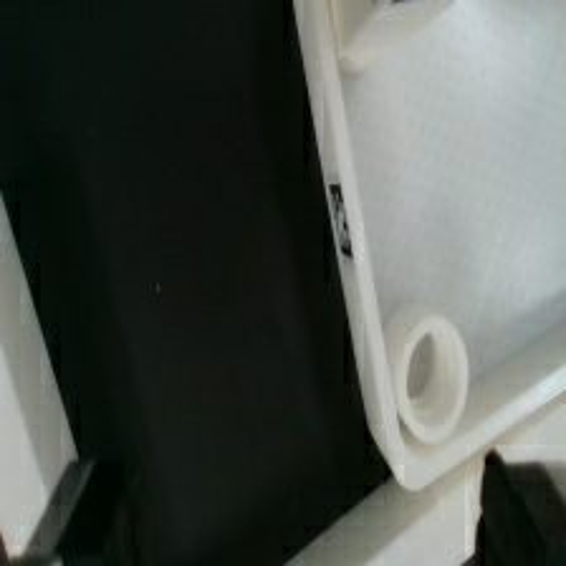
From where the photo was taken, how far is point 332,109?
0.171 meters

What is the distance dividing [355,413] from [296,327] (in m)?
0.040

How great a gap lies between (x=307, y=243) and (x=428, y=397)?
0.245 ft

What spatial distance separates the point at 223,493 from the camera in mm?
202

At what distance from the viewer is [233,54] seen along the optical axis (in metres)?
0.189

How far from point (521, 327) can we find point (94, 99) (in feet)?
0.736

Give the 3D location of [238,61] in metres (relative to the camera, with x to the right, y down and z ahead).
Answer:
(-0.023, -0.058, 0.189)

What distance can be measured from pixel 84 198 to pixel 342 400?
0.447 ft

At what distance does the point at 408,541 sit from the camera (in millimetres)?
188

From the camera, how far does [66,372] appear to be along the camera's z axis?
189 millimetres

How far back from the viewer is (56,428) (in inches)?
7.14

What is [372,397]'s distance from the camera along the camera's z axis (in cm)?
19.1

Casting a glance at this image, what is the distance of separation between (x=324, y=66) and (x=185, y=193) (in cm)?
7.3

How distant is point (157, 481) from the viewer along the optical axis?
7.78 inches

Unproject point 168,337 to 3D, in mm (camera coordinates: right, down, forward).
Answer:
(-58, 16, 194)

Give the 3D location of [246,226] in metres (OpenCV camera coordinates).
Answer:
(-0.020, -0.014, 0.195)

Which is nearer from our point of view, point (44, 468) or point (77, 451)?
point (44, 468)

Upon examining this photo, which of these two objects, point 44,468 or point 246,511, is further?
point 246,511

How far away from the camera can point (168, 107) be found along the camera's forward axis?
187 mm

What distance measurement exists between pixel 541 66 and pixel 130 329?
22.1cm
